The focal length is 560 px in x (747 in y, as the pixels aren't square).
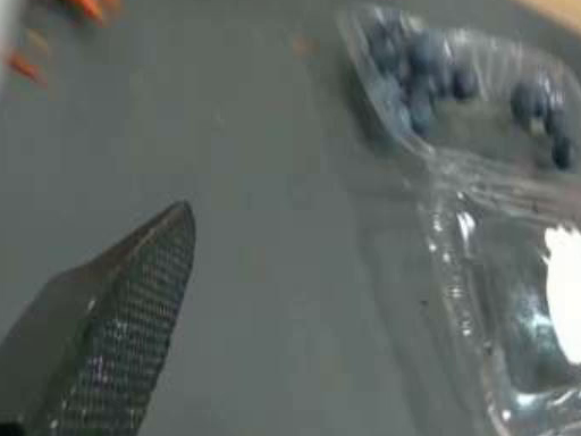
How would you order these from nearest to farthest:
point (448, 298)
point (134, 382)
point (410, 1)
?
point (134, 382)
point (448, 298)
point (410, 1)

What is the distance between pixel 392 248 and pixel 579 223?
0.470 feet

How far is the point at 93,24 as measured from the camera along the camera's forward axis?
262 millimetres

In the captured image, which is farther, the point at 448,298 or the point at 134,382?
the point at 448,298

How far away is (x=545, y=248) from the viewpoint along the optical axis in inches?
11.71

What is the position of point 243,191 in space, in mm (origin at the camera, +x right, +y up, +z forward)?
(-19, 9, 246)

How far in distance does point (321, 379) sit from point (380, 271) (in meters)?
0.055

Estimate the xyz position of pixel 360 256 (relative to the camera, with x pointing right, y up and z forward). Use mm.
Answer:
(32, -13, 251)

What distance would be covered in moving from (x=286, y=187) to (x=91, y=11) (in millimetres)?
103

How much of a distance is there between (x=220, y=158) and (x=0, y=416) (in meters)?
0.179

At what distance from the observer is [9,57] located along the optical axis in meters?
0.232

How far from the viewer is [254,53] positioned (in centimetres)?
30.1

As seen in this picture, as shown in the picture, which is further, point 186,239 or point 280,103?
point 280,103

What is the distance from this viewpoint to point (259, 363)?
0.206 meters

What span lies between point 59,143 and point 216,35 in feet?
0.333

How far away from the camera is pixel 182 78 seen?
0.267m

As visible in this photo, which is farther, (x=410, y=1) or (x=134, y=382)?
(x=410, y=1)

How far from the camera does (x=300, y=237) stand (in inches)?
9.62

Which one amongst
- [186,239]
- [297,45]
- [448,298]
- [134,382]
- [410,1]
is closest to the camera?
[134,382]

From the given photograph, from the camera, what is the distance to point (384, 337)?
0.230 m

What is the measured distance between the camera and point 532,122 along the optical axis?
1.218 ft

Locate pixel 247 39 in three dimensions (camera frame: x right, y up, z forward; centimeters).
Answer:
(-2.3, 7.4, 30.6)

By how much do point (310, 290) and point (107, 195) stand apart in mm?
83
